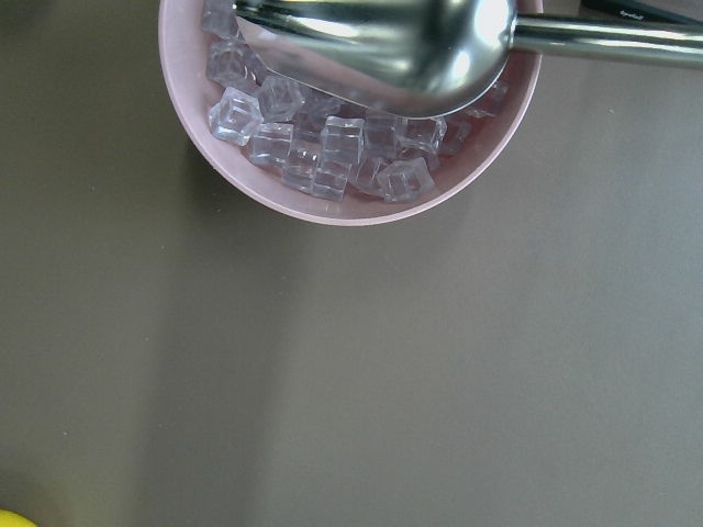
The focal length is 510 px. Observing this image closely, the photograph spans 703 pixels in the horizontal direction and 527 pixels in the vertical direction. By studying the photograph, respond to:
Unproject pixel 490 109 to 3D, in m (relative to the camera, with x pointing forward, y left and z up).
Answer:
(0.292, -0.079, 0.088)

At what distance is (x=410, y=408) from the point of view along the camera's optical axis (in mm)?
371

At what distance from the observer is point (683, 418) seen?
36.9cm

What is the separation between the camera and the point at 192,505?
1.237ft

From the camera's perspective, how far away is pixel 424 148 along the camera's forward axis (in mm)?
299

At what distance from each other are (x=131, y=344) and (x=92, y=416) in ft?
0.203

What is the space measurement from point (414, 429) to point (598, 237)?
19.1 centimetres

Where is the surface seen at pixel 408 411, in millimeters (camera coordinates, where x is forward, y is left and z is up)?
(371, -40, -109)

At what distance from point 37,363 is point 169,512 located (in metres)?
0.146

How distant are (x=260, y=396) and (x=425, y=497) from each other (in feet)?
0.468

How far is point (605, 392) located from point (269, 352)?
0.246 meters

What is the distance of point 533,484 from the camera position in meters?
0.373

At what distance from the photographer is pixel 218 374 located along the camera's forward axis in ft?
1.217

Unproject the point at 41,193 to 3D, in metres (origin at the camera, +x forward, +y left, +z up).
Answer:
(0.364, 0.224, 0.049)

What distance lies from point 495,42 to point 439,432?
263mm

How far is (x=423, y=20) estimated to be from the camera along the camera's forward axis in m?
0.249

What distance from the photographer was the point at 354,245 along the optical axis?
0.364 m

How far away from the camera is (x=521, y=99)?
0.874 ft
